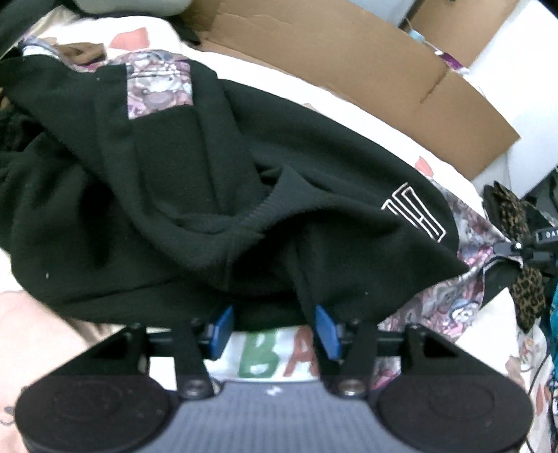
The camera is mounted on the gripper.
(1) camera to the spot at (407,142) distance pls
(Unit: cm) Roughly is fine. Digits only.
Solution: 54
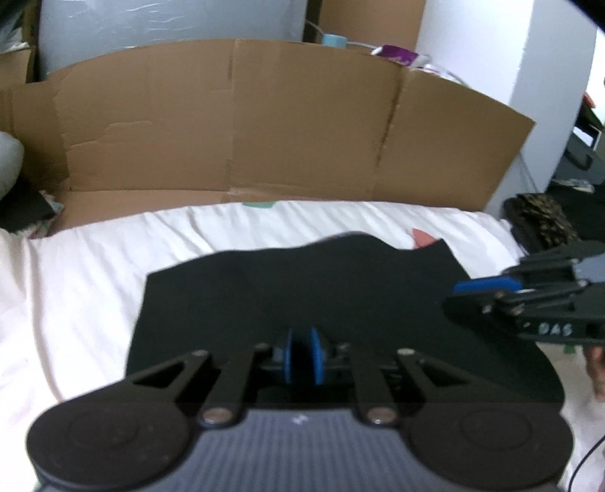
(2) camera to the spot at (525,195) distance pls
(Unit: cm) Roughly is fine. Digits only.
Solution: 33
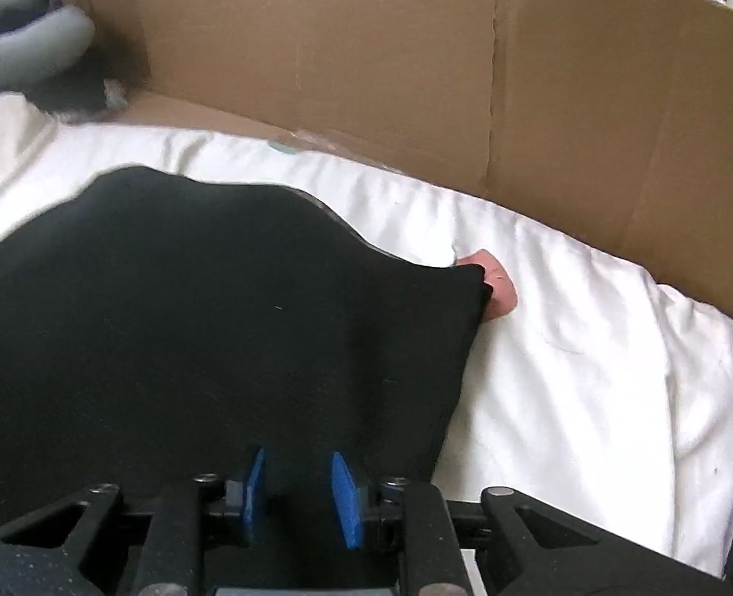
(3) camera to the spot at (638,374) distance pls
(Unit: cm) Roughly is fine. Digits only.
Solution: 23
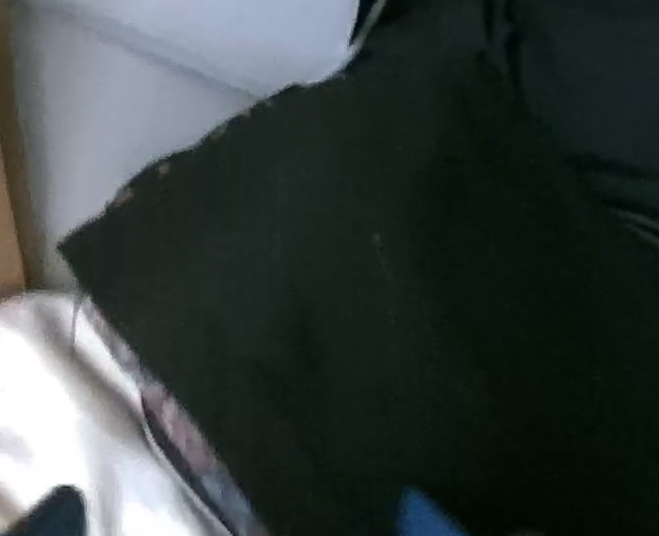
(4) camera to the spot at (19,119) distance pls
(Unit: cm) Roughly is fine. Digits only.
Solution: 29
